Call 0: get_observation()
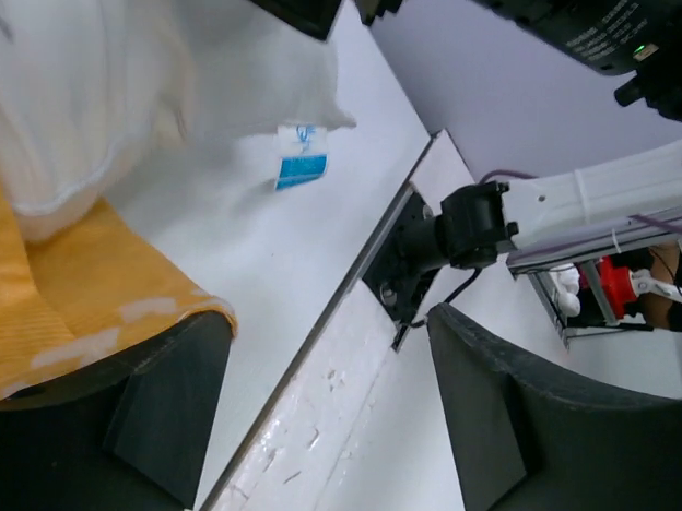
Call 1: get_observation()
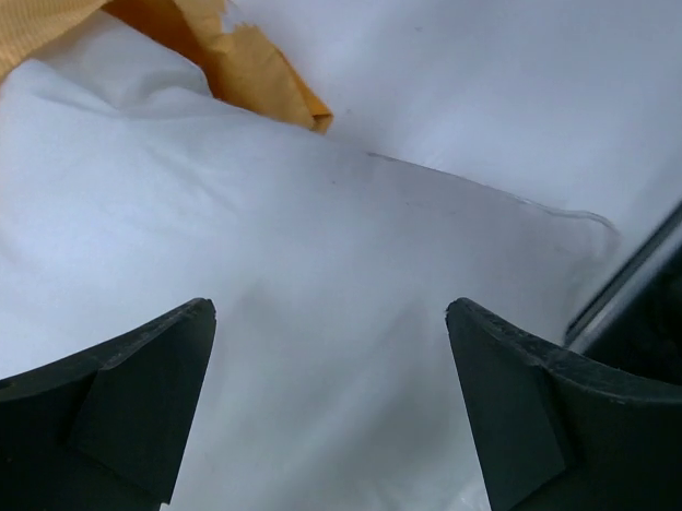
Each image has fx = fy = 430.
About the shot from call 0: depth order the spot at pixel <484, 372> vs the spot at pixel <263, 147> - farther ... The spot at pixel <263, 147>
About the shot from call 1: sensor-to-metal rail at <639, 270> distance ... 0.319 meters
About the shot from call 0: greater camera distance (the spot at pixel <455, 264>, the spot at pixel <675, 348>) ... The spot at pixel <675, 348>
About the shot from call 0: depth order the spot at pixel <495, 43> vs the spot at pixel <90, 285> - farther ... The spot at pixel <495, 43>
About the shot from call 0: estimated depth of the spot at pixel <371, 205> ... 0.533 meters
